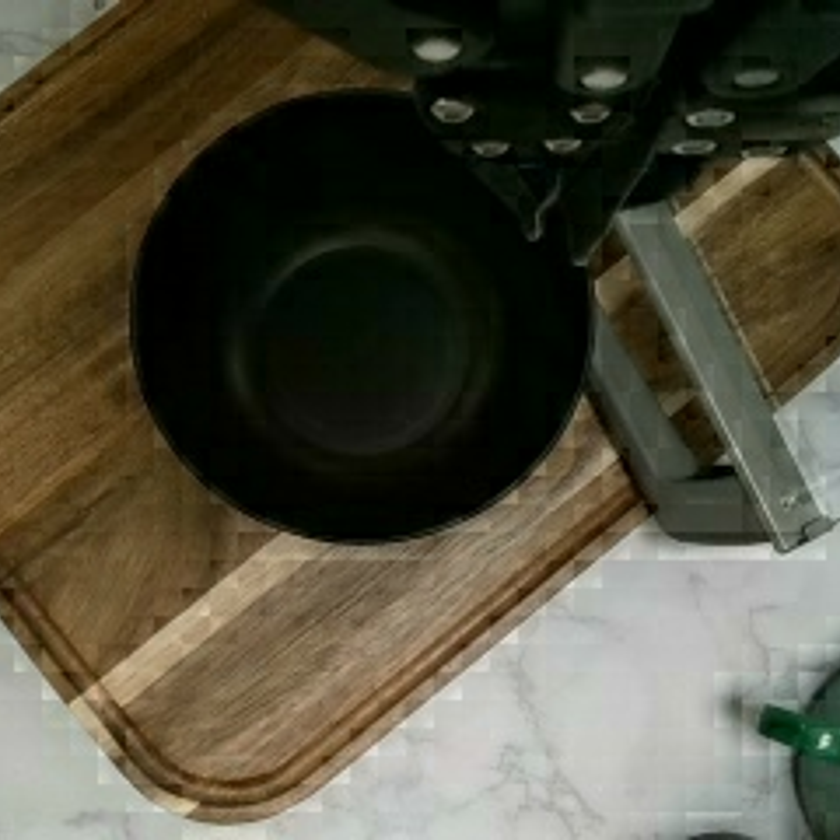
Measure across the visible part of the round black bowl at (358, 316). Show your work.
Actual size ≈ 16.5 cm
Edges: (184, 173), (507, 489)
Apparent size = √((507 − 184)² + (489 − 173)²) = 452 px
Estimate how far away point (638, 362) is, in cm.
44.6
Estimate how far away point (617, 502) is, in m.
0.442
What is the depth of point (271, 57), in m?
0.470
